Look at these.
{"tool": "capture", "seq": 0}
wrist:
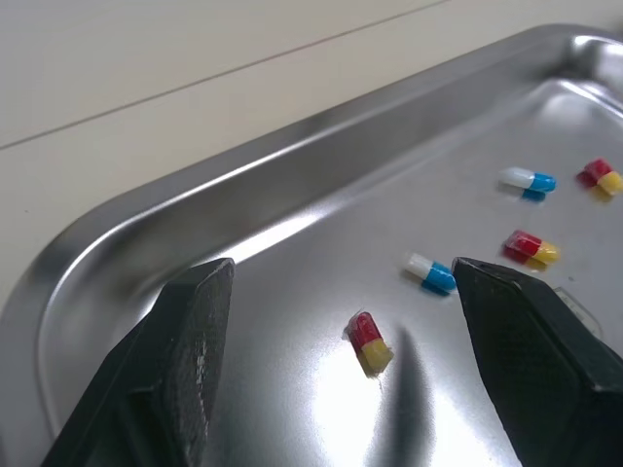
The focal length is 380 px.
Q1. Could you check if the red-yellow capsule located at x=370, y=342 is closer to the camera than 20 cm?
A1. yes

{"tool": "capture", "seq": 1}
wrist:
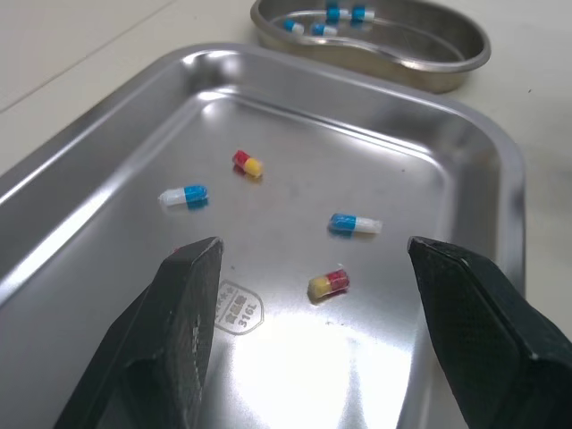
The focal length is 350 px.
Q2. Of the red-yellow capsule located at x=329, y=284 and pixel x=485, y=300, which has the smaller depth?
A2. pixel x=485, y=300

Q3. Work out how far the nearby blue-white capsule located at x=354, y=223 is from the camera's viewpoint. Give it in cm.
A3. 16.6 cm

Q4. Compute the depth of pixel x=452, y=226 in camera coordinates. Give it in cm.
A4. 16.6 cm

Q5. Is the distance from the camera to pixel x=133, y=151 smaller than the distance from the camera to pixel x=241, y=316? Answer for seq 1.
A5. no

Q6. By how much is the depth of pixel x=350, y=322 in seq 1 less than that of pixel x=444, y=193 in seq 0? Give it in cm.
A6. 2.1 cm

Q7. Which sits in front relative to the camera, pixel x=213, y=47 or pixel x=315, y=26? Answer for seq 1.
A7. pixel x=213, y=47

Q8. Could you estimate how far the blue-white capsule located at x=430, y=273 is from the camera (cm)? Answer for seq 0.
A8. 13.2 cm

